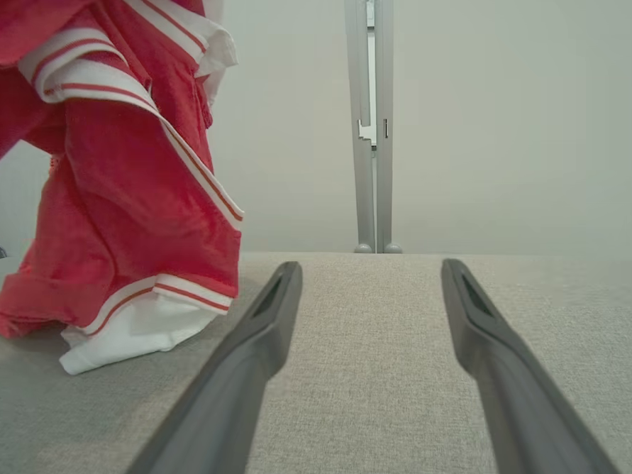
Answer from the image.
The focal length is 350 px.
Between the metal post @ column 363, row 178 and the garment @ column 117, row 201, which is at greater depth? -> The metal post is the farther one.
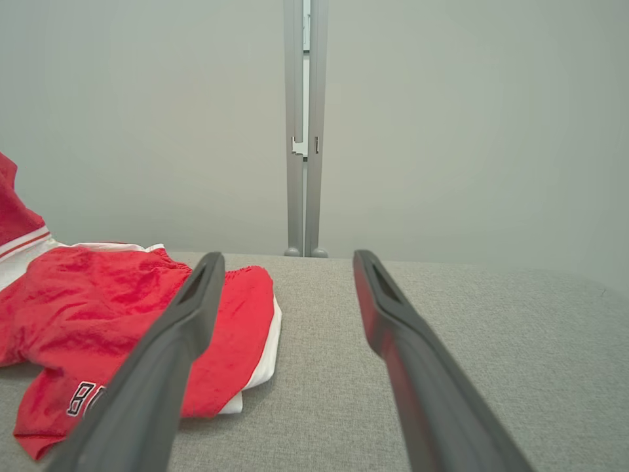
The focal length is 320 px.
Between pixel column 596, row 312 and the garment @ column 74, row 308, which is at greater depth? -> Pixel column 596, row 312 is the farther one.
